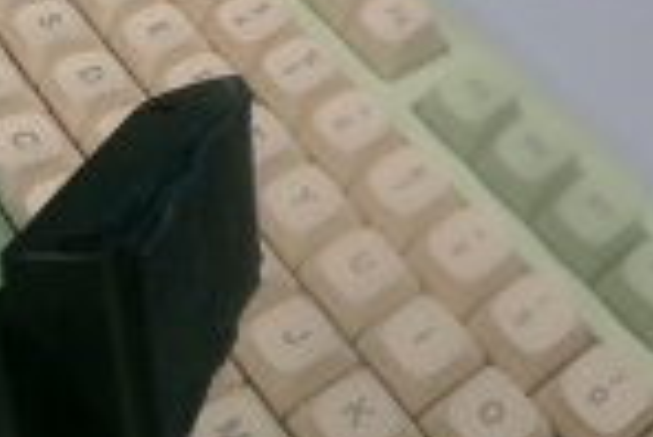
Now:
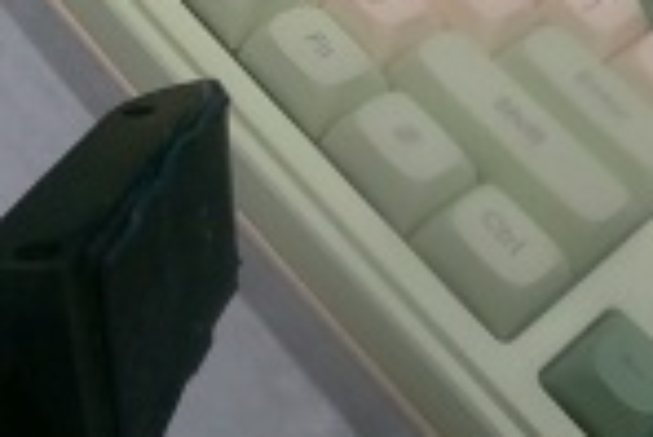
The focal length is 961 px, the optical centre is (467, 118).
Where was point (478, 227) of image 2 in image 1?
out of view
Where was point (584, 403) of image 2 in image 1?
out of view
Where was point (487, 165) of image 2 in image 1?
out of view
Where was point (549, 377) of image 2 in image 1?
out of view
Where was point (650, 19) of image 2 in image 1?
out of view
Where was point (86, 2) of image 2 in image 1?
out of view
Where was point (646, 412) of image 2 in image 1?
out of view
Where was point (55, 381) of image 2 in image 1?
on the gripper
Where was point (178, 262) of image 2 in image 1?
on the gripper
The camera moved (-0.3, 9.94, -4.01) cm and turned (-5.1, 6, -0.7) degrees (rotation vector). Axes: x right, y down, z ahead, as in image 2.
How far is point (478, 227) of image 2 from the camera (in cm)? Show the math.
Match in image 1: out of view, so can't triangulate
Depth ≈ 15.6 cm
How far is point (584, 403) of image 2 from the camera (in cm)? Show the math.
Match in image 1: out of view, so can't triangulate
Depth ≈ 14.7 cm
